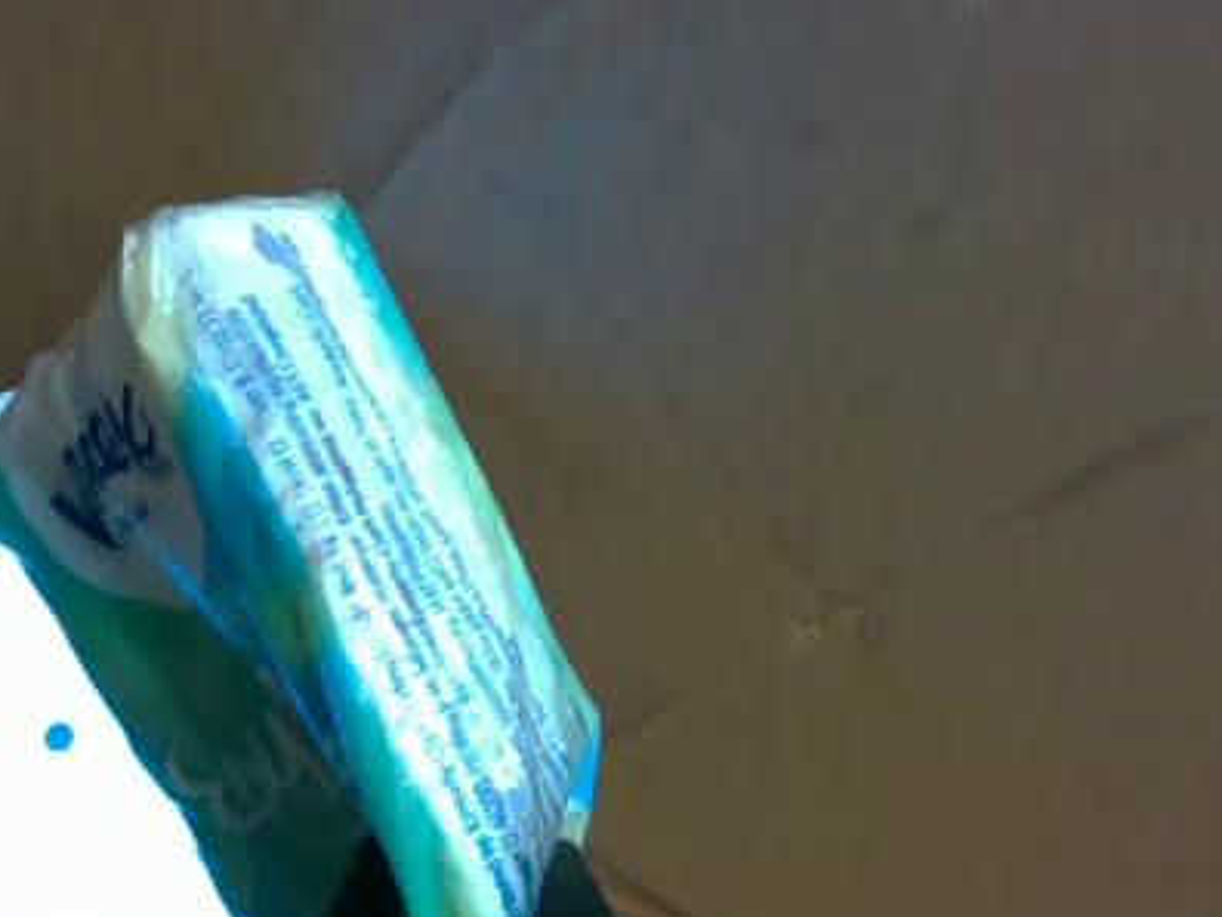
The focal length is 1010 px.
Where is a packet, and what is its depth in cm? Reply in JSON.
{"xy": [223, 480], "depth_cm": 7.8}
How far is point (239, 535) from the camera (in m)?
0.079
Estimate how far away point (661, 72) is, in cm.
17.6
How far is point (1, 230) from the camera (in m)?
0.225
